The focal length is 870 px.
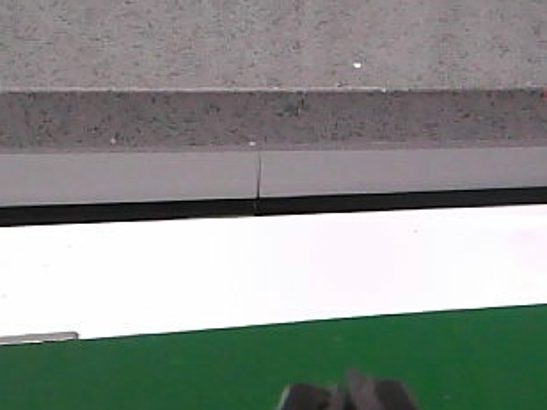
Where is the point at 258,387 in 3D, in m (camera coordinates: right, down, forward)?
(-0.006, 0.078, 0.371)

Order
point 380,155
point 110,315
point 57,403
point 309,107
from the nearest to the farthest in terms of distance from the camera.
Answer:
point 57,403 < point 110,315 < point 309,107 < point 380,155

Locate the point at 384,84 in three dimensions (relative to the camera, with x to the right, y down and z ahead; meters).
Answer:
(0.070, -0.076, 0.549)

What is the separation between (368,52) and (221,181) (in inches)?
5.14

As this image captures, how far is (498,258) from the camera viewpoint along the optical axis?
1.836 ft

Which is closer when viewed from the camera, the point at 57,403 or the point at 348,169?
the point at 57,403

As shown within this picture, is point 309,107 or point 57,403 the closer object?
point 57,403

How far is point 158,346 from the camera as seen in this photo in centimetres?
39.0

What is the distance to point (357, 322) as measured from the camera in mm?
407

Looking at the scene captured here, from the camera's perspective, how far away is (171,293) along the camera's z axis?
1.707 ft

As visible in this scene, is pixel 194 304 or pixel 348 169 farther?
pixel 348 169

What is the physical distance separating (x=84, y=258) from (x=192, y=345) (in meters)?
0.18

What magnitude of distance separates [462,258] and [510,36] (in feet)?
0.56

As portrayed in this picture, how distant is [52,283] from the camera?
1.717 ft

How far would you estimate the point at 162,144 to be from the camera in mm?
551

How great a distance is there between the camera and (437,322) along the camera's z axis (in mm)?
409

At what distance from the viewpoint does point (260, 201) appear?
0.60 metres

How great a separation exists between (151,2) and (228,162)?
0.14 metres

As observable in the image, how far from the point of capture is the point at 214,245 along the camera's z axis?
560 millimetres

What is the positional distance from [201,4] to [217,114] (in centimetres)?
12.9

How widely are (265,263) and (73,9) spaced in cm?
22.3

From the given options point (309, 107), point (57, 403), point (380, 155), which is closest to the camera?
point (57, 403)

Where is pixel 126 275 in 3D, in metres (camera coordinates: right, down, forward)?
(-0.088, 0.043, 0.532)
